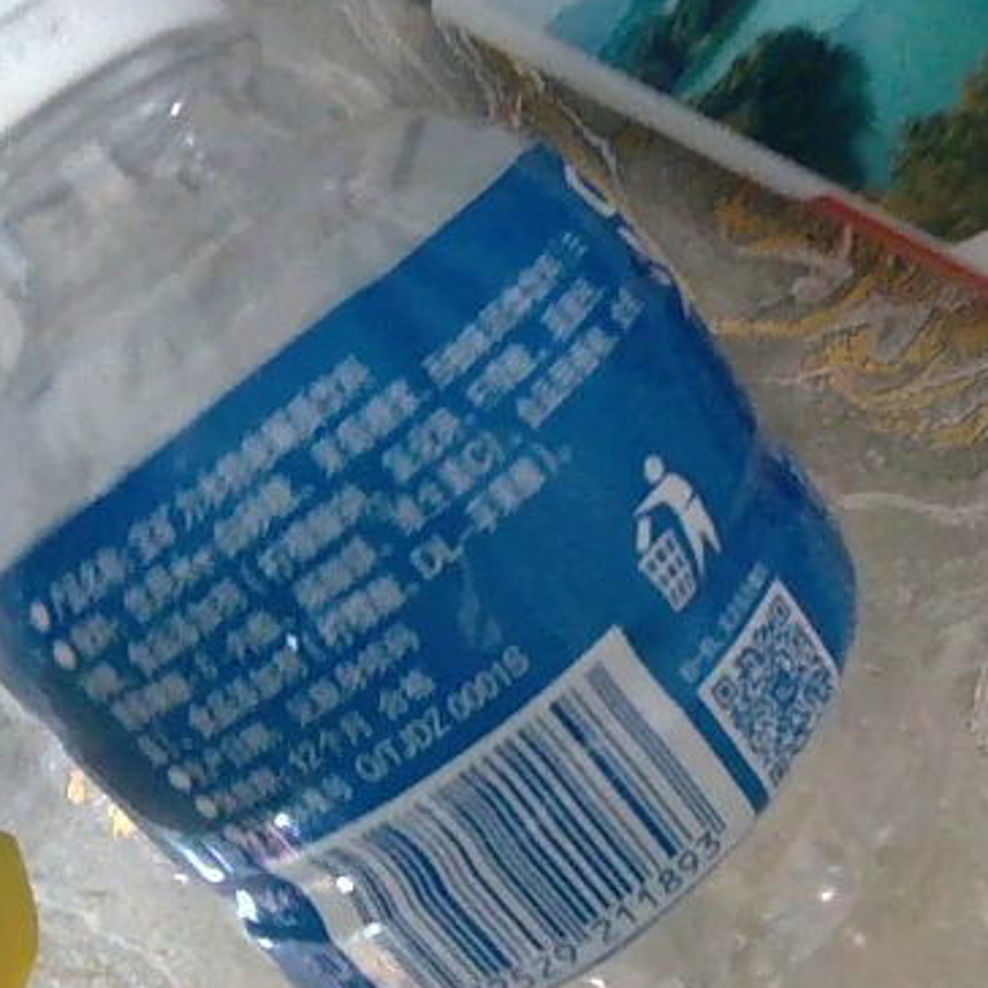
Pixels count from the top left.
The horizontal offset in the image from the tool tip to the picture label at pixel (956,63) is 3 cm right.
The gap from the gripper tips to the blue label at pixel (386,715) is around 4 cm.
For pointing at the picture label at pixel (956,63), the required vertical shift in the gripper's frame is up.
